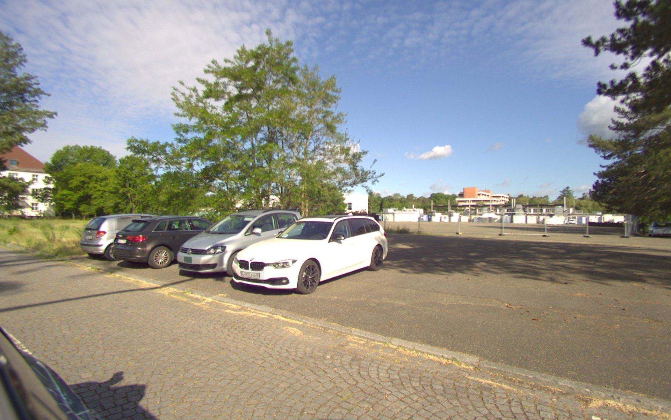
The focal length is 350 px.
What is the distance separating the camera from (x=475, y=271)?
8677mm

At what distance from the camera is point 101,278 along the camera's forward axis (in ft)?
27.9

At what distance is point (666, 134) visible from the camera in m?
34.2

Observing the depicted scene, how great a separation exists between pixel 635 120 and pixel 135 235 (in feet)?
162

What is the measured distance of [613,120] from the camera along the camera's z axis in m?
39.6

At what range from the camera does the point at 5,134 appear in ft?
181

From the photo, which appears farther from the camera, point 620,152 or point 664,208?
point 664,208

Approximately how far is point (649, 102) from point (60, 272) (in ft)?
50.6

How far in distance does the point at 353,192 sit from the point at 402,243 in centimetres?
424

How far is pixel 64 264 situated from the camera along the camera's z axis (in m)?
11.2

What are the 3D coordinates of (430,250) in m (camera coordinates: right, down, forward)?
(3.75, 1.51, 13.09)

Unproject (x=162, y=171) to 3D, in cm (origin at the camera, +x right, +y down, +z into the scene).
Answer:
(-778, -168, 1615)

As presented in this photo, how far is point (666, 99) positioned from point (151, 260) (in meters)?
12.6

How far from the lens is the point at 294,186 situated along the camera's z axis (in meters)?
18.6

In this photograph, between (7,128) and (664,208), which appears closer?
(664,208)

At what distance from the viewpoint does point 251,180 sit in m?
18.3

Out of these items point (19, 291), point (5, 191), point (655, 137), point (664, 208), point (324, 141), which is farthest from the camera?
point (5, 191)

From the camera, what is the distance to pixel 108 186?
67.0m

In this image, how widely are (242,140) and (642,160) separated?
127 ft

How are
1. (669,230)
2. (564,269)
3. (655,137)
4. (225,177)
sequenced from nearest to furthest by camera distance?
1. (564,269)
2. (225,177)
3. (669,230)
4. (655,137)

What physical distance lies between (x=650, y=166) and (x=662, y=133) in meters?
3.12

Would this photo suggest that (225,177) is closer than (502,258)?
No

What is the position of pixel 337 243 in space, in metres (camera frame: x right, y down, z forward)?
(0.16, 0.73, 7.54)
